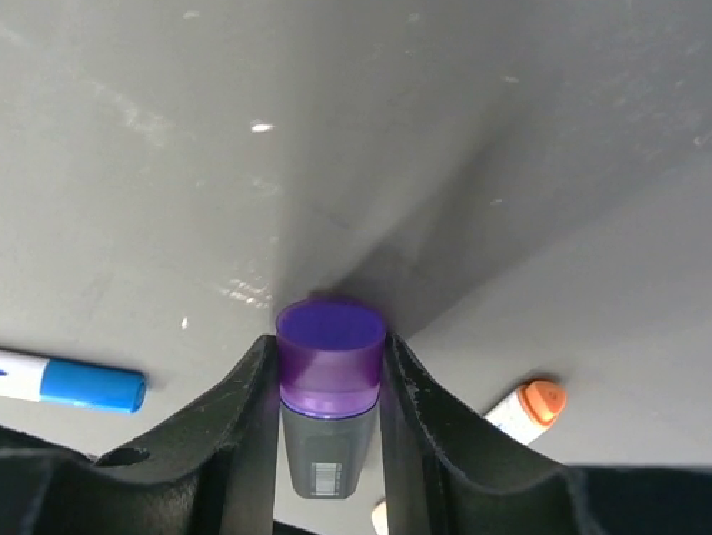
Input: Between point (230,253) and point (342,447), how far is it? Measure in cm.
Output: 6.2 centimetres
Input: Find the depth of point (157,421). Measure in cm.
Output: 20.3 centimetres
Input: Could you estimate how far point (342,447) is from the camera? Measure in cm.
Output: 15.4 centimetres
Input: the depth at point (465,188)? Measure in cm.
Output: 11.1 centimetres
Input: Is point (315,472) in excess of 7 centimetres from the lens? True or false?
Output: True
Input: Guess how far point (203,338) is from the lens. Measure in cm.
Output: 16.0 centimetres
